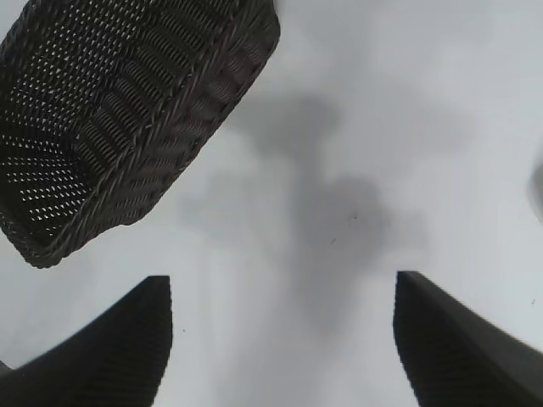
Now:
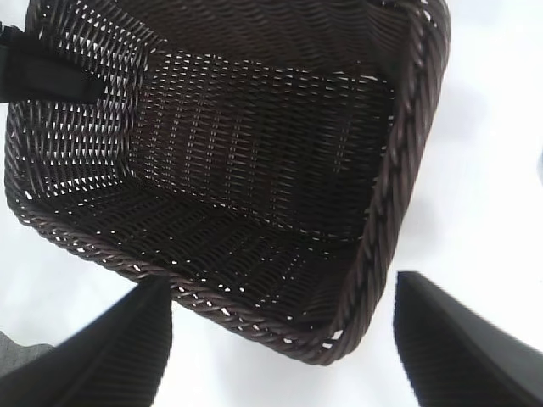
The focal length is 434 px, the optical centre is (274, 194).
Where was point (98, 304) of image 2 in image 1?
hidden
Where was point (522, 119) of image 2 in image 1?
[510, 145]
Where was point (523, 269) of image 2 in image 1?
[517, 290]
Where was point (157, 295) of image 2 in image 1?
on the gripper
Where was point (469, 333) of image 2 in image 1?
on the gripper
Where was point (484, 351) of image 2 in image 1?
on the gripper
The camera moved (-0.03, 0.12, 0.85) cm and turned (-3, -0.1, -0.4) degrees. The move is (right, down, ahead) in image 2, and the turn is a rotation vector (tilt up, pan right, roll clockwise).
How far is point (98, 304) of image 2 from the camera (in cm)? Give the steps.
In image 1: hidden, so can't triangulate
Depth by eye: about 39.2 cm
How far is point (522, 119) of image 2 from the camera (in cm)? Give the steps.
In image 1: (510, 145)
Lens distortion: small
Corrected for the turn = (510, 145) rotated by (3, 0.1, 0.4) degrees = (513, 123)
Shift in x = 513 - 522 = -9 px, too small to triangulate
Depth by eye: about 26.5 cm
